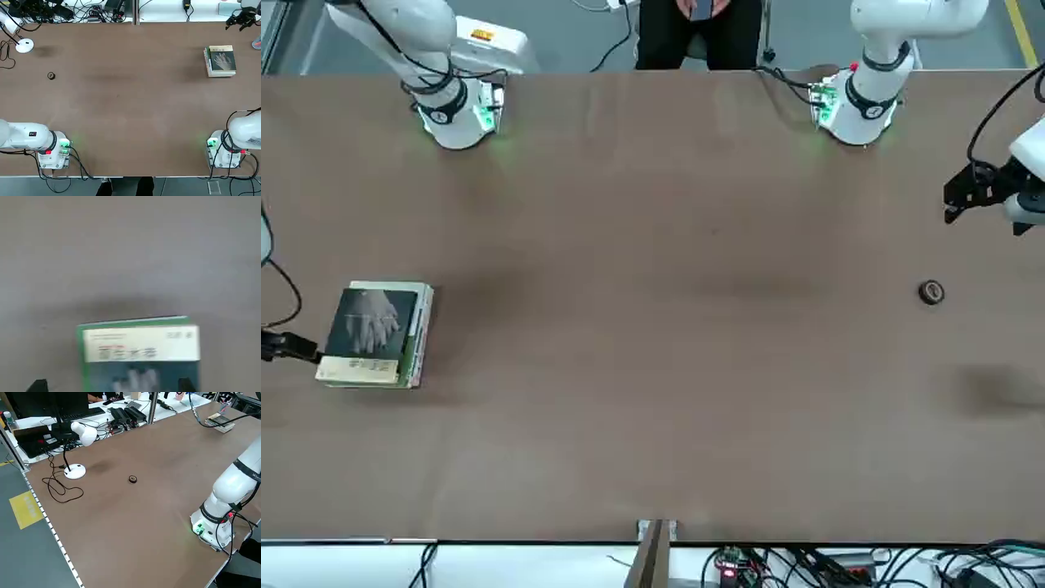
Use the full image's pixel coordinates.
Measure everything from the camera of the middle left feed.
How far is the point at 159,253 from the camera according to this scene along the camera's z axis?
379 millimetres

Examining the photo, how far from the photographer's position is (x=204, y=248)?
375mm

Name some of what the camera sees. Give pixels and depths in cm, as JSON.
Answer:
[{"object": "book", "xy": [140, 375], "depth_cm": 32.8}]

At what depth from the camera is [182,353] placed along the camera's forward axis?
31.7 centimetres

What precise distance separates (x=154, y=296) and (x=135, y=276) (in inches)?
1.83

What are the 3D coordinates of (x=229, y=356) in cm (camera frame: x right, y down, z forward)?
(16.9, 10.7, 37.4)

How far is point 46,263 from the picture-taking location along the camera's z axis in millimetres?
391

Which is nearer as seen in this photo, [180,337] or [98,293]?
[180,337]

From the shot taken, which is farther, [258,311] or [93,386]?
[258,311]

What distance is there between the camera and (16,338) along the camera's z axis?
39.4 cm

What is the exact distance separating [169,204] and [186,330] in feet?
0.695

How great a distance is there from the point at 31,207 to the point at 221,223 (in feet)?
1.078

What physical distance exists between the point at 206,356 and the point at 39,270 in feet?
1.080

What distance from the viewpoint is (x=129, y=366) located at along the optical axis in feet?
1.080

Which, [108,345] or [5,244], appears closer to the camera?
[108,345]

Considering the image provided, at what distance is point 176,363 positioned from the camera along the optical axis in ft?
1.050

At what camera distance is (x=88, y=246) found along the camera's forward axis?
1.268 ft

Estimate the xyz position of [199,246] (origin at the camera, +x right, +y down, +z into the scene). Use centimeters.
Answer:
(11.5, -7.9, 37.5)
